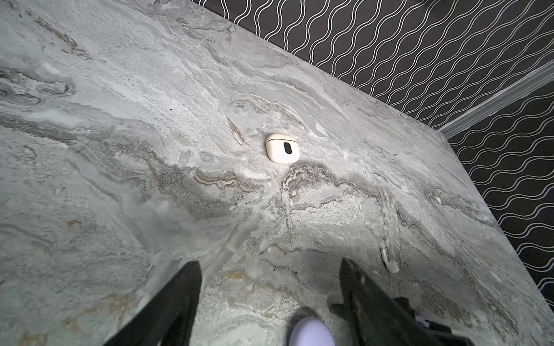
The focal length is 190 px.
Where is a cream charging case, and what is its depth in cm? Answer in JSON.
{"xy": [281, 146], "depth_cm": 28.7}
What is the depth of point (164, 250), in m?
0.183
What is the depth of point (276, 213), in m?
0.256
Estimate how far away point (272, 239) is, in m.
0.236
